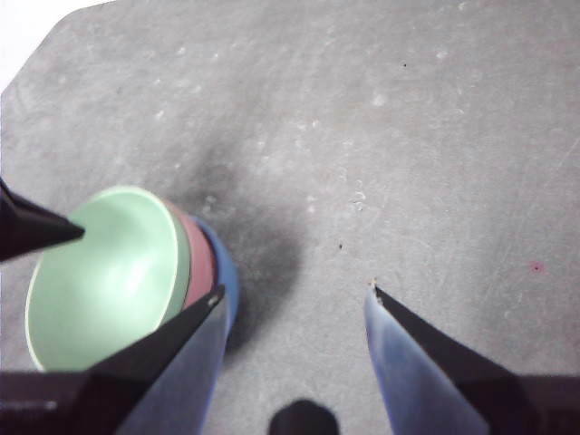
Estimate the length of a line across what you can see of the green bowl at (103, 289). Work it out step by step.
True span ~ 13.9 cm
Opposite edges: (25, 318), (183, 229)
Span in the image = sqrt((183 - 25)**2 + (318 - 229)**2) = 181 px
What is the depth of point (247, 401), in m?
0.341
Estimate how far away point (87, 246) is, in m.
0.353
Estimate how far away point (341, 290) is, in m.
0.362
